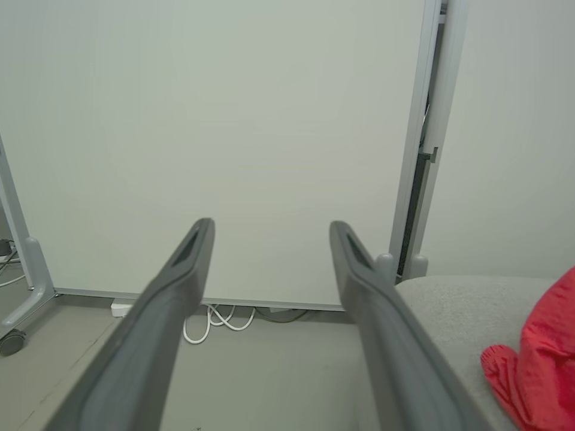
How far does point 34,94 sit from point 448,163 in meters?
0.936

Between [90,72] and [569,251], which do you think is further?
[569,251]

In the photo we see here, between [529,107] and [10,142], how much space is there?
3.813ft

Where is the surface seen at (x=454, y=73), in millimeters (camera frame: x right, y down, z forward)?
(324, -276, 571)

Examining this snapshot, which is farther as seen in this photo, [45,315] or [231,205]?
[45,315]

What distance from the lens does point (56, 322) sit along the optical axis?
800mm

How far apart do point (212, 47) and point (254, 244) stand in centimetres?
44.7

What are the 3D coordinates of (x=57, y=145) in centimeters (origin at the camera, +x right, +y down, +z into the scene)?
(-55.0, -16.9, 66.3)

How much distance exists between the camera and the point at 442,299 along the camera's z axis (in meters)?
0.400

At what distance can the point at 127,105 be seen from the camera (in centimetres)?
62.3

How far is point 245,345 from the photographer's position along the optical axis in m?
0.761

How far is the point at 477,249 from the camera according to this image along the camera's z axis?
0.715m

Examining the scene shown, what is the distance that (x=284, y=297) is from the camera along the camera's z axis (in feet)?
2.617

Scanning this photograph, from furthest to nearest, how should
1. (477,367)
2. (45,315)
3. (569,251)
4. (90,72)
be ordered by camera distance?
(45,315) > (569,251) > (90,72) > (477,367)

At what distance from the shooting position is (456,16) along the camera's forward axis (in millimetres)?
535

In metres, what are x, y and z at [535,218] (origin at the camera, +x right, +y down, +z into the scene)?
(0.560, 0.006, 0.668)

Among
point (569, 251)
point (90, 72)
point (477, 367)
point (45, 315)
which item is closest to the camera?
point (477, 367)

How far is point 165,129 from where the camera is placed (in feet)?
2.095

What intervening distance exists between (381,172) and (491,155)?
0.226 m

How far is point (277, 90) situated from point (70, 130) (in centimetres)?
49.1

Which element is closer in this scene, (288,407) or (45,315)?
(288,407)

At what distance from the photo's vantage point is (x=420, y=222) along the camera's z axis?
69.8cm

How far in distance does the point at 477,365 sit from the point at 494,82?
53.6cm
